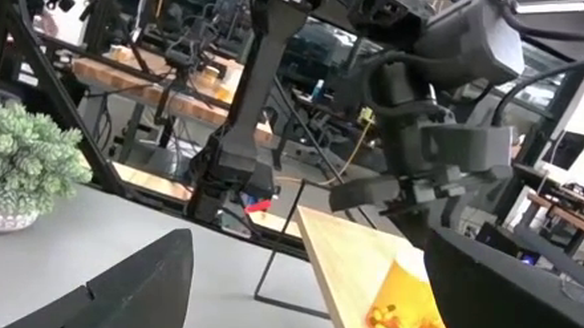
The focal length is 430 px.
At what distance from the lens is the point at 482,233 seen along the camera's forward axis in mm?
3377

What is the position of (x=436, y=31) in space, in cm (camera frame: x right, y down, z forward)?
(11.7, -10.7, 35.5)

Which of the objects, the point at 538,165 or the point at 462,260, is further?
the point at 538,165

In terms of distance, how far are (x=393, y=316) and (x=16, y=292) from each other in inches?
14.38

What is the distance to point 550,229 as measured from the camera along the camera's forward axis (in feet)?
11.745

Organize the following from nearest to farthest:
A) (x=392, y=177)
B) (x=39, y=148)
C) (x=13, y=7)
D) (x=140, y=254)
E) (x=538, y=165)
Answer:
1. (x=140, y=254)
2. (x=392, y=177)
3. (x=39, y=148)
4. (x=13, y=7)
5. (x=538, y=165)

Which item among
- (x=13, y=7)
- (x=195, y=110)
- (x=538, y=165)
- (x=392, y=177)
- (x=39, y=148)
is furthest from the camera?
(x=538, y=165)

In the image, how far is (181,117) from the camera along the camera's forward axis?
1.698 m

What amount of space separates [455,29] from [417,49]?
1.53 inches

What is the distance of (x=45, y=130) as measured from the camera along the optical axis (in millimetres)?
491

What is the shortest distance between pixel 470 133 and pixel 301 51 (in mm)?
4215

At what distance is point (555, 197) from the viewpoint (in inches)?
139.89

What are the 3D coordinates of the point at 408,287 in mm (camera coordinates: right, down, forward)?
(88, 94, 328)

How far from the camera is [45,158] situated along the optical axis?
1.539ft

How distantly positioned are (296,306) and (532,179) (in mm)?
3770

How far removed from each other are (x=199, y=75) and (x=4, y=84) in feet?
3.971

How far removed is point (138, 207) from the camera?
689mm

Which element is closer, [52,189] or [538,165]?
[52,189]

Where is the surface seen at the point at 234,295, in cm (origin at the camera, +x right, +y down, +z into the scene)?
(-7.7, 17.5, 56.5)

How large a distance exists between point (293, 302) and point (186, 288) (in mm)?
533

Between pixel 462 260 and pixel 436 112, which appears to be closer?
pixel 462 260

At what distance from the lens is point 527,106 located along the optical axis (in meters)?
4.796

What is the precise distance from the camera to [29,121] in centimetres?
48.4
